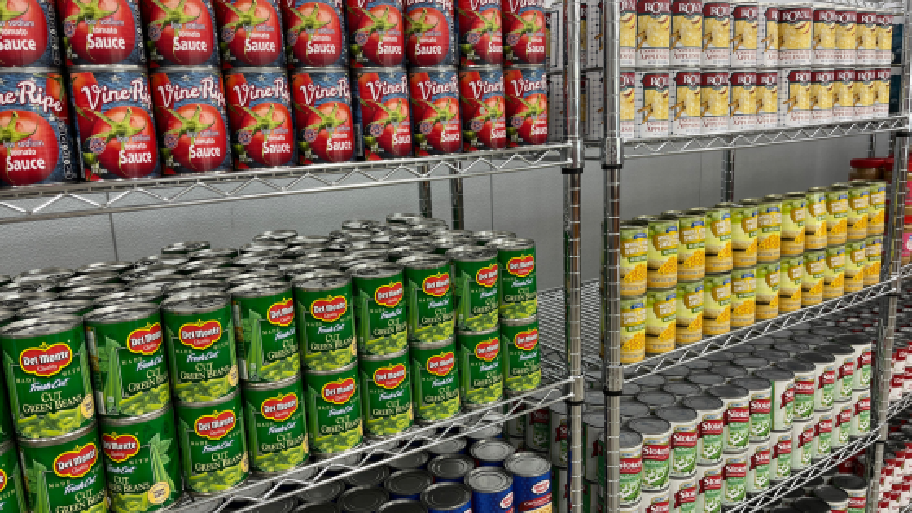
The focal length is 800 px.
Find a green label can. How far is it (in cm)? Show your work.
Position in the image: (127, 360)
Endpoints: (121, 305), (134, 416)
Apparent size = √((134 - 121)² + (416 - 305)²) = 112 px
Actual size ≈ 11.1 cm
Depth = focal length · actual size / apparent size = 800 · 11.1 / 112 = 79.3 cm
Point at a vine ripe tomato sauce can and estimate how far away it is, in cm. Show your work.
Position in the image: (114, 122)
Endpoints: (100, 67), (129, 178)
Apparent size = √((129 - 100)² + (178 - 67)²) = 115 px
Actual size ≈ 11.1 cm
Depth = focal length · actual size / apparent size = 800 · 11.1 / 115 = 77.2 cm
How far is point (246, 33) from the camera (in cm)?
84.4
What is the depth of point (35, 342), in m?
0.750
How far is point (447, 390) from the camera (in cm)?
101.5
